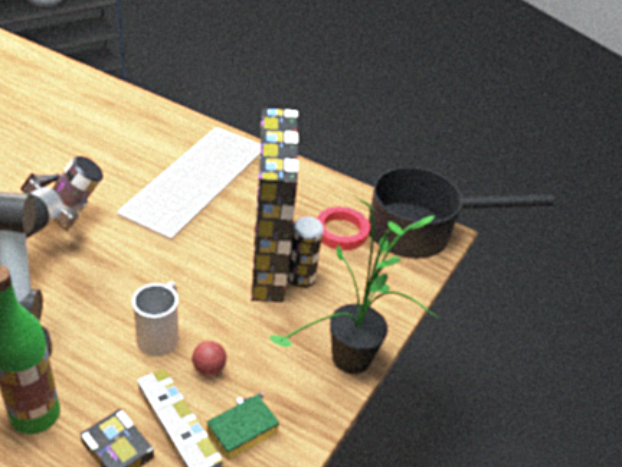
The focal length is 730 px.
distance from the can @ (x=78, y=182) to the bottle @ (x=19, y=358) (feet): 1.5
distance from the point at (x=164, y=349) to the point at (x=216, y=304) (feet): 0.5
distance from the point at (x=363, y=346) to the point at (x=578, y=346) (feet): 4.7
